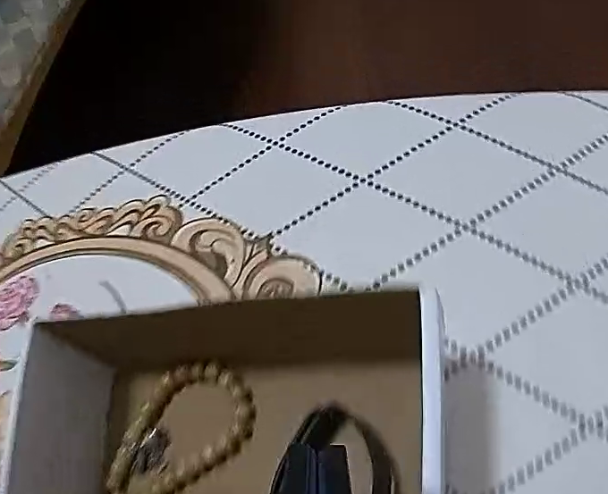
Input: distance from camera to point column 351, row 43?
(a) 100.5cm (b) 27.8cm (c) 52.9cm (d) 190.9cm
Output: a
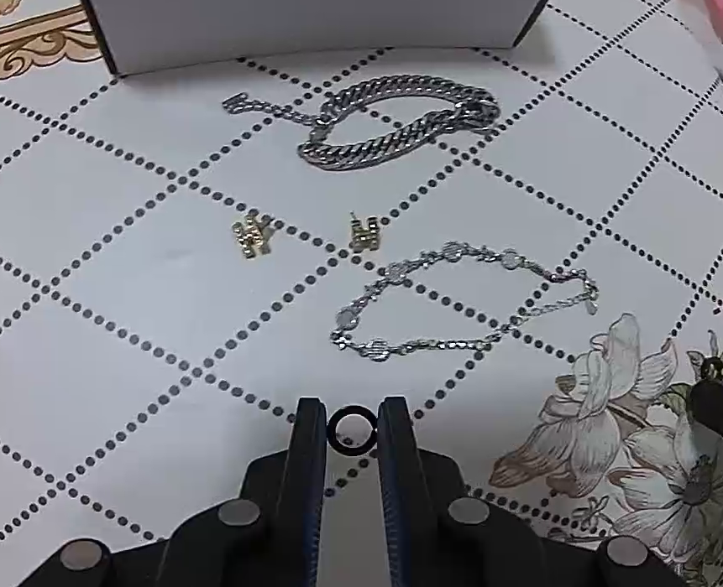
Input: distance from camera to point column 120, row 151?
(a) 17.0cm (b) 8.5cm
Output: a
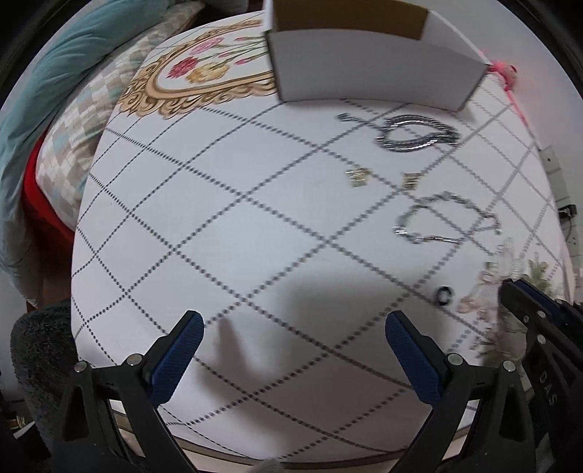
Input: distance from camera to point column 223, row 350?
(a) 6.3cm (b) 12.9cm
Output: b
